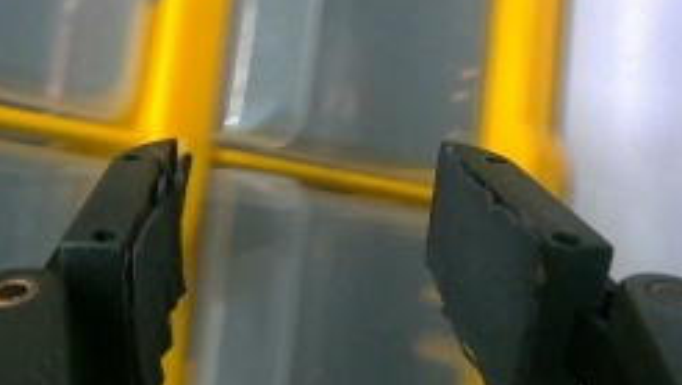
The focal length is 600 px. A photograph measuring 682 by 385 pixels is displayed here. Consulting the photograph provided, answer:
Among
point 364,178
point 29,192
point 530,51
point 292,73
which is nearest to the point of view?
point 29,192

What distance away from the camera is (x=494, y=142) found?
165 millimetres

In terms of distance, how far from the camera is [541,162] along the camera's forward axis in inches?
6.35

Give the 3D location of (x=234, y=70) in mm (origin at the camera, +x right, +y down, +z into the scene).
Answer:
(-21, -23, 113)

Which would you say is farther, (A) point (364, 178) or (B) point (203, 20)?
(A) point (364, 178)

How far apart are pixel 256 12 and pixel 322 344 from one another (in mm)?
72

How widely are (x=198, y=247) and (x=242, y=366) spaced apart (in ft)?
0.08

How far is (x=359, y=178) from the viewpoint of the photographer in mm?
137

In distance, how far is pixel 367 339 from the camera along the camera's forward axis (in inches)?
5.60

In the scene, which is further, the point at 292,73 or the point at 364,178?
the point at 364,178

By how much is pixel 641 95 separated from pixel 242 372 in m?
0.12

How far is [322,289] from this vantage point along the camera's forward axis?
133mm

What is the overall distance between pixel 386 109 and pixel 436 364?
65 millimetres

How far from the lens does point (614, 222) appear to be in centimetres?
16.3

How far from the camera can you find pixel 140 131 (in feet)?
0.35

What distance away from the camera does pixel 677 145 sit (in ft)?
0.50

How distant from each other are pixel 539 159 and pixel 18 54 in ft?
0.41

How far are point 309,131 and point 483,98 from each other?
0.06 metres

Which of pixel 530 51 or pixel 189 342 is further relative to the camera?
pixel 530 51

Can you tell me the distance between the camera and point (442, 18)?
6.23 inches

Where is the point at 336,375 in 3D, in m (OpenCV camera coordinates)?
(-0.001, 0.041, 0.137)

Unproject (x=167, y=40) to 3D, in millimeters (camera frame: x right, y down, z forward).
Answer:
(-32, -28, 108)

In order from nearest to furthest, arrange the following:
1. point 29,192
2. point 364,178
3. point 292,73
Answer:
point 29,192 → point 292,73 → point 364,178
